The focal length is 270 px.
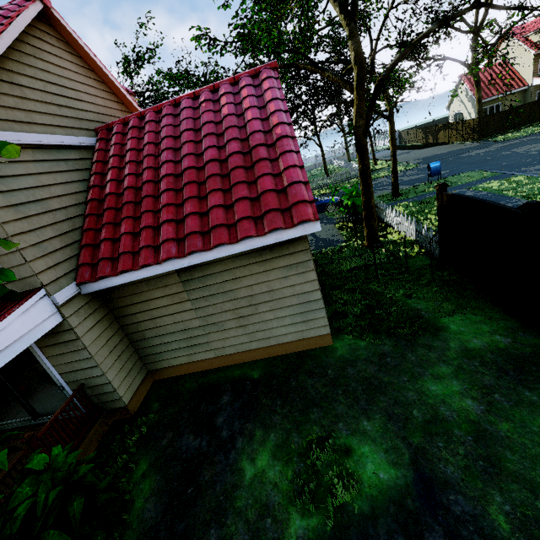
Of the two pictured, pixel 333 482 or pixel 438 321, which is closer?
pixel 333 482

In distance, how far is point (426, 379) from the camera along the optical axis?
16.5 ft

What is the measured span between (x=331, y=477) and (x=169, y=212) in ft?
18.4

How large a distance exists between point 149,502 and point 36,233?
530cm

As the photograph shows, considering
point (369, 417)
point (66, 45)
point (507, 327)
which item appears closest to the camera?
point (369, 417)

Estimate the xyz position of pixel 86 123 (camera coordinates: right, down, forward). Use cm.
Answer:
(-499, -398, 734)

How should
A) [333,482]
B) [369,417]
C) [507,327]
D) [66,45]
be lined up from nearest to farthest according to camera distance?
[333,482] → [369,417] → [507,327] → [66,45]

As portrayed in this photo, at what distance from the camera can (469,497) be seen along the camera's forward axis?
3.40 meters

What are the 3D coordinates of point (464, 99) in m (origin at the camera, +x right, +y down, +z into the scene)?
(24.09, -21.06, 33.44)

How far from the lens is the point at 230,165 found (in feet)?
19.2

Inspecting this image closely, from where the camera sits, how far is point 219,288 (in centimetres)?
620

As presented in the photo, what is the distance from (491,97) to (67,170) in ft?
139

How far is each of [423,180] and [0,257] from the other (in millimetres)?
22998

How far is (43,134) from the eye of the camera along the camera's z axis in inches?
230

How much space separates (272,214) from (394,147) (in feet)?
48.9

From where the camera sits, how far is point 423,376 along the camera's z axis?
5.09m

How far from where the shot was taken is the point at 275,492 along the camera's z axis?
4145 mm

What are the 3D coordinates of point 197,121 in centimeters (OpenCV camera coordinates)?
(-181, -372, 678)

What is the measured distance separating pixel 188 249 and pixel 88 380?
3886 mm

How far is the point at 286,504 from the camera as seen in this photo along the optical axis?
13.0 ft

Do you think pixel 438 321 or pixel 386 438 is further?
pixel 438 321

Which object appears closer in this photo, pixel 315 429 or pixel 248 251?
pixel 315 429

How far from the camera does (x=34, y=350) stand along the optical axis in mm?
5766
